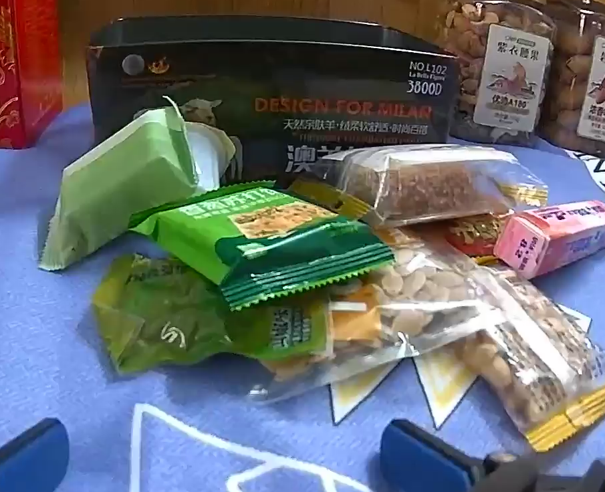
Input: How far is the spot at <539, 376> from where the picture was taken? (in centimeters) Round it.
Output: 16
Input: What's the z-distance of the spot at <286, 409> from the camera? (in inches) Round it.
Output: 6
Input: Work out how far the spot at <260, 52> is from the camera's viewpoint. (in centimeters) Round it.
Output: 25
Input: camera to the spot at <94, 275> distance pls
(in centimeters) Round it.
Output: 20
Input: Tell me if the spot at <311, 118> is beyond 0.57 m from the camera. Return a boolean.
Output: false
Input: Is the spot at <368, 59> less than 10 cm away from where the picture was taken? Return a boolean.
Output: false
